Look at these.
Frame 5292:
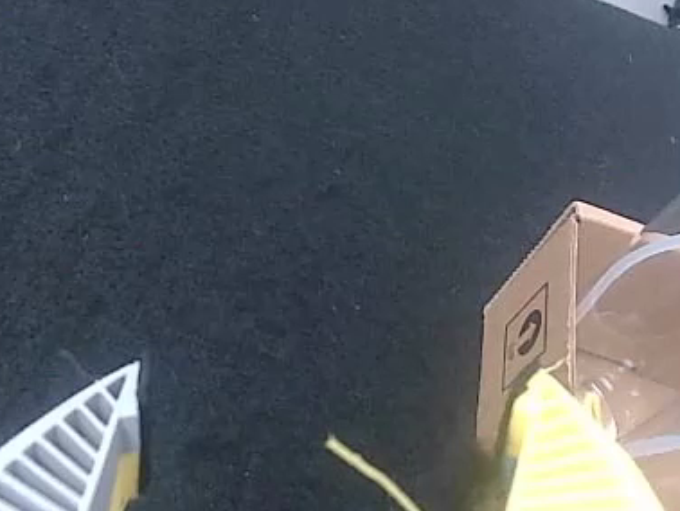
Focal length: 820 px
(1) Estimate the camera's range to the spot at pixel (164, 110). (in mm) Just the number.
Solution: 261
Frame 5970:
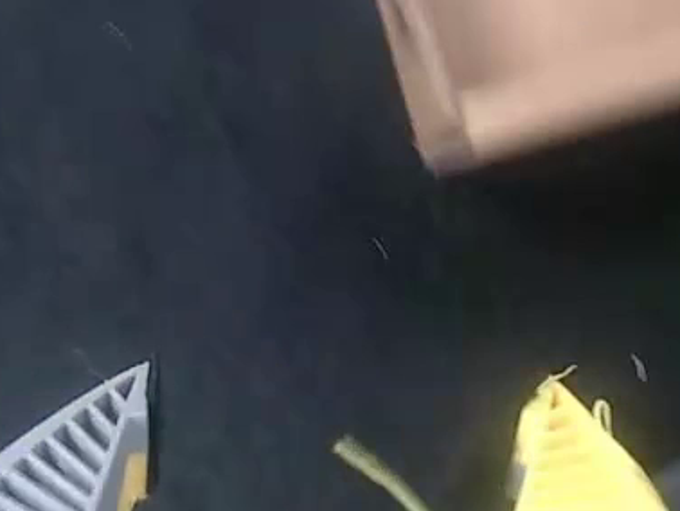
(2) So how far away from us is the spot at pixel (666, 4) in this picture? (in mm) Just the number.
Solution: 175
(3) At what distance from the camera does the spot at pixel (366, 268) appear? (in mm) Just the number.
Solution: 176
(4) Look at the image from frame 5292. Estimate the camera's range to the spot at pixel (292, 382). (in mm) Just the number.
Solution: 219
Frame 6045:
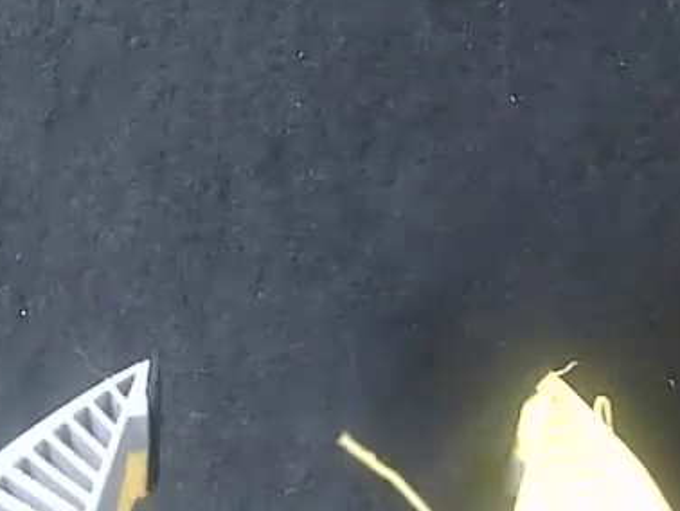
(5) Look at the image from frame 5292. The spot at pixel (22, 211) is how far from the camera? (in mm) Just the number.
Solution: 220
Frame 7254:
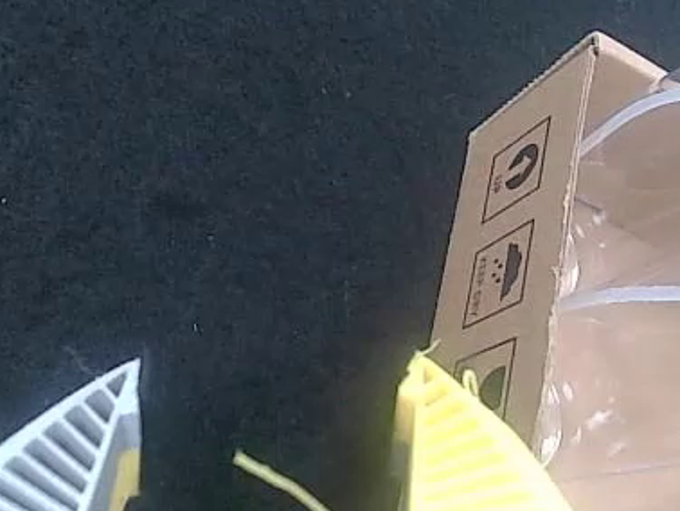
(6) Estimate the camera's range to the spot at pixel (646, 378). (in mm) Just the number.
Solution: 240
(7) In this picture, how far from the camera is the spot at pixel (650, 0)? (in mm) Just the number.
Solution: 307
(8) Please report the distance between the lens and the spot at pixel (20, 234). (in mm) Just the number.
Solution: 173
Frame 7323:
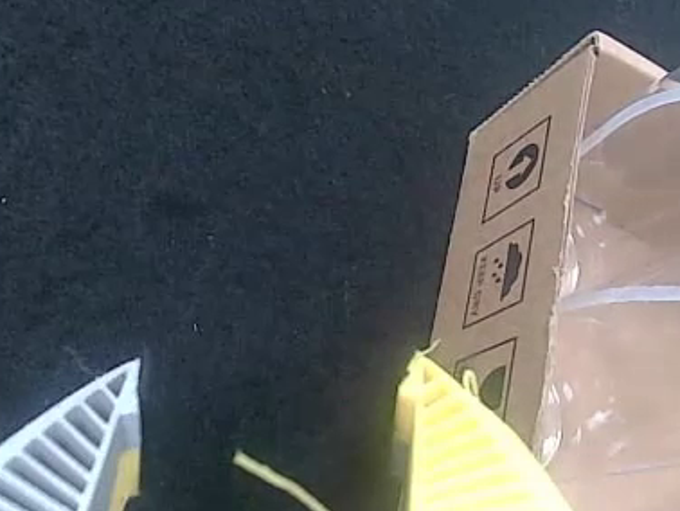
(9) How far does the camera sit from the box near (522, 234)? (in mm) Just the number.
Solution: 186
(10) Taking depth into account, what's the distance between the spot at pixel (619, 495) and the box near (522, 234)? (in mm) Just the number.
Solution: 83
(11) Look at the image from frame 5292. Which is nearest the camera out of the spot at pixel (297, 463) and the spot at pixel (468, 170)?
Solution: spot at pixel (297, 463)
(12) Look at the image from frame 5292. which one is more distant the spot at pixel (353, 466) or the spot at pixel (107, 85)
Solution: spot at pixel (107, 85)
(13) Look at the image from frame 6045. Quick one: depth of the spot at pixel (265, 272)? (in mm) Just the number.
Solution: 191
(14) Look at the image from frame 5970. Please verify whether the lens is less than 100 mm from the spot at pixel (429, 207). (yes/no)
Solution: No.
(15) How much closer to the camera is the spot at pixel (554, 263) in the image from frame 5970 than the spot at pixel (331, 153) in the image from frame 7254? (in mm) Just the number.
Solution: 43
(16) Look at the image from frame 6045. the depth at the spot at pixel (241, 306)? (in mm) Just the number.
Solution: 190
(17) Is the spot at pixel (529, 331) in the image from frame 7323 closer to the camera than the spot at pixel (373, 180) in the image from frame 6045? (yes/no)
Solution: Yes.
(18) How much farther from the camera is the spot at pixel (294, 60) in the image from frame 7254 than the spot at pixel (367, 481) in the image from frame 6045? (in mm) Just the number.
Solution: 41
